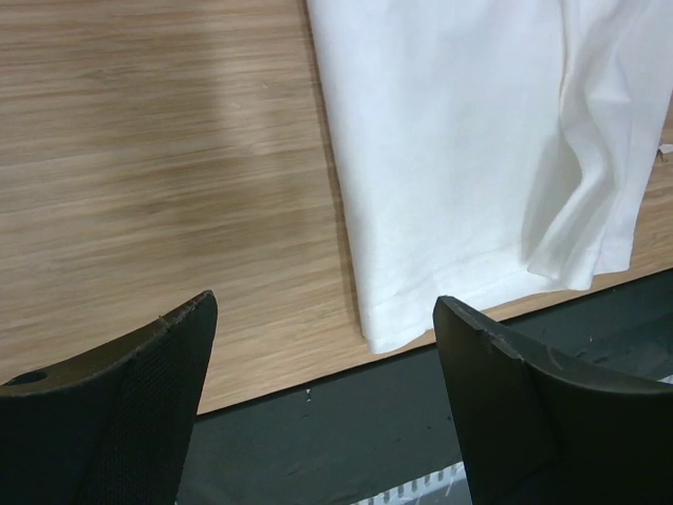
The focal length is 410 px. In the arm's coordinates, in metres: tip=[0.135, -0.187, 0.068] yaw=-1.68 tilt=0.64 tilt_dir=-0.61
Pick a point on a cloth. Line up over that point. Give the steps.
Cloth: at (496, 125)
Where the gripper would land: (288, 255)
Offset right in the picture ≈ 0.113 m
Offset up in the picture ≈ 0.060 m
Picture right, in the arm's axes = (cos(yaw), sin(yaw)) = (cos(-1.68), sin(-1.68)) = (-0.109, -0.994)
Picture up, in the arm's axes = (-sin(yaw), cos(yaw)) = (0.994, -0.109)
Move = offset right × picture right + offset up × picture up = 0.113 × (-0.109, -0.994) + 0.060 × (0.994, -0.109) = (0.047, -0.119) m
New position = tip + move = (0.135, -0.187) + (0.047, -0.119) = (0.182, -0.306) m
Distance to move = √(0.047² + (-0.119)²) = 0.128 m
Lined up to begin with (within 0.02 m)? 0.128 ≥ 0.02, so no
